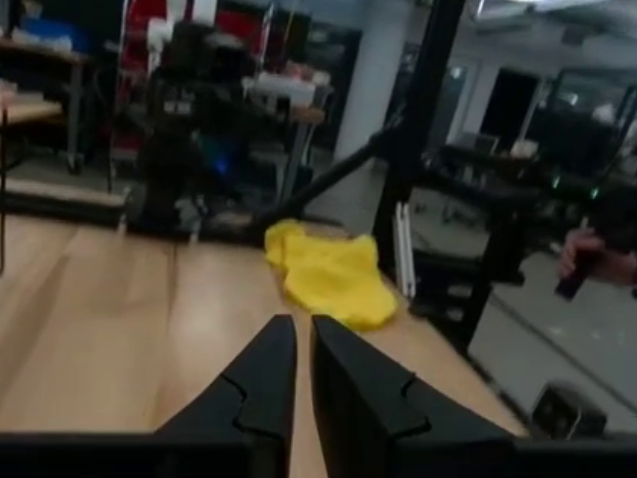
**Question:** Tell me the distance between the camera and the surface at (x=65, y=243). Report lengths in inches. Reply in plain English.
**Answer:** The surface at (x=65, y=243) is at a depth of 24.5in.

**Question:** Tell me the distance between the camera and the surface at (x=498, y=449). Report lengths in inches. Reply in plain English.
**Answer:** The surface at (x=498, y=449) is at a depth of 1.6in.

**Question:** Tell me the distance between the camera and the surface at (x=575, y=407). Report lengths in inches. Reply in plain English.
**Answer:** The surface at (x=575, y=407) is at a depth of 16.7in.

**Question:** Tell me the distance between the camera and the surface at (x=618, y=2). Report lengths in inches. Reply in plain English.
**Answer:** The surface at (x=618, y=2) is at a depth of 180.4in.

